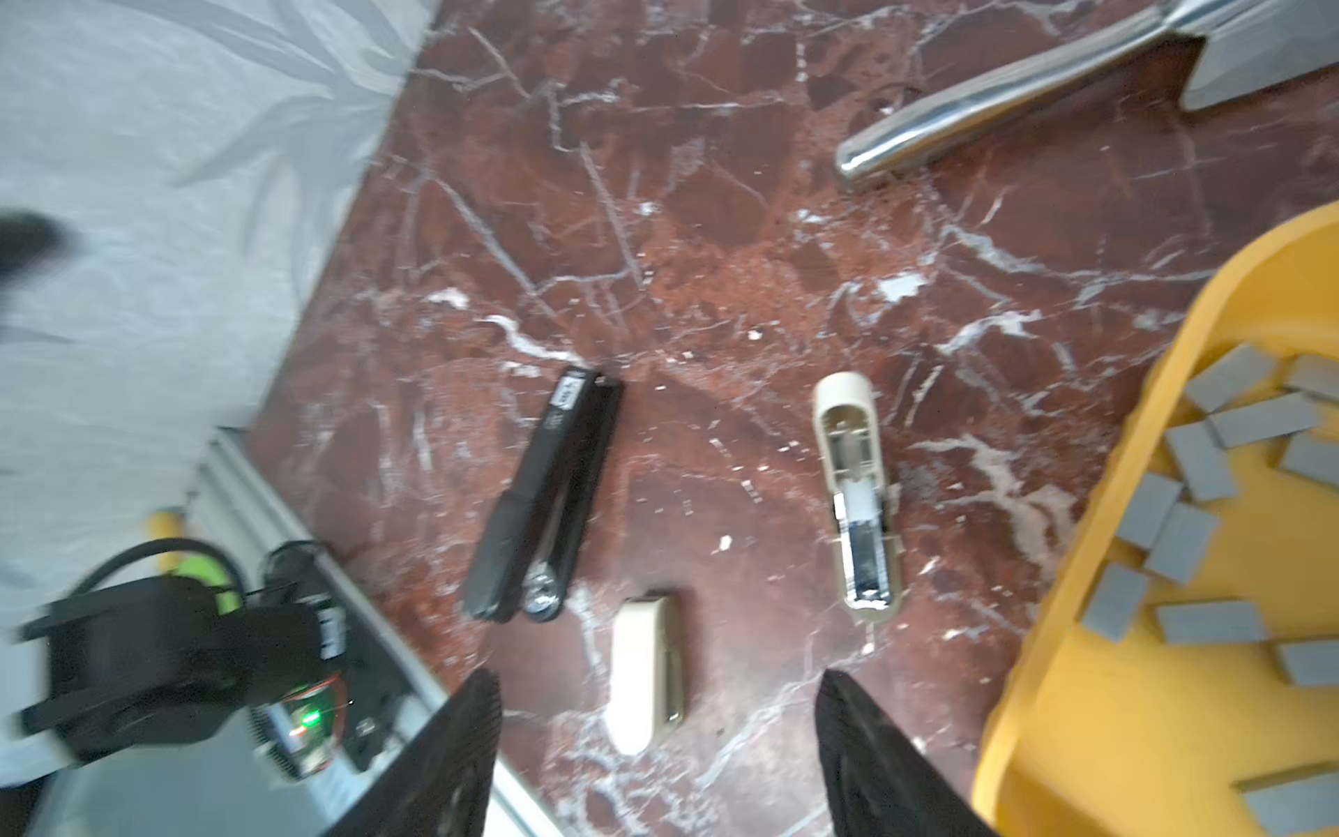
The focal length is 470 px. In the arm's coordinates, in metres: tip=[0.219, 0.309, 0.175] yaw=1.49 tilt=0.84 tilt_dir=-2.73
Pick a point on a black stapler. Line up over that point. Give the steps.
Black stapler: at (527, 547)
Where the gripper would land: (800, 604)
Offset right in the picture ≈ -0.136 m
Offset up in the picture ≈ 0.027 m
Picture right, in the arm's axes = (cos(yaw), sin(yaw)) = (cos(1.49), sin(1.49)) = (0.081, 0.997)
Picture up, in the arm's axes = (-sin(yaw), cos(yaw)) = (-0.997, 0.081)
Move = offset right * picture right + offset up * picture up = -0.136 * (0.081, 0.997) + 0.027 * (-0.997, 0.081) = (-0.038, -0.133) m
New position = tip + move = (0.219, 0.309) + (-0.038, -0.133) = (0.181, 0.176) m
Distance to move = sqrt((-0.038)^2 + (-0.133)^2) = 0.138 m
Lined up before the move (within 0.02 m)? 0.138 >= 0.02, so no
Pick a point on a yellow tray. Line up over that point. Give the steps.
Yellow tray: at (1127, 730)
Where the gripper would land: (800, 604)
Offset right in the picture ≈ 0.117 m
Offset up in the picture ≈ -0.038 m
Picture right, in the arm's axes = (cos(yaw), sin(yaw)) = (cos(1.49), sin(1.49)) = (0.081, 0.997)
Picture up, in the arm's axes = (-sin(yaw), cos(yaw)) = (-0.997, 0.081)
Move = offset right * picture right + offset up * picture up = 0.117 * (0.081, 0.997) + (-0.038) * (-0.997, 0.081) = (0.047, 0.114) m
New position = tip + move = (0.219, 0.309) + (0.047, 0.114) = (0.266, 0.423) m
Distance to move = sqrt(0.047^2 + 0.114^2) = 0.123 m
Lined up before the move (within 0.02 m)? 0.123 >= 0.02, so no
